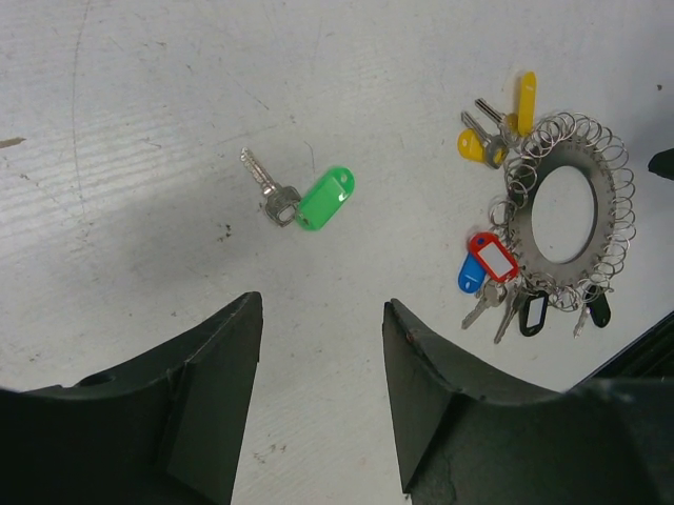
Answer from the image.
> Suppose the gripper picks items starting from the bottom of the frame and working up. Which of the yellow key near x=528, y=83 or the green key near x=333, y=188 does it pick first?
The green key.
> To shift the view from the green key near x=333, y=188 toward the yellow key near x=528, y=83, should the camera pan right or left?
Right.
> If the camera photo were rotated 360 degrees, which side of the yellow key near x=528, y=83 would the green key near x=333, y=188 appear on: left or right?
Left.
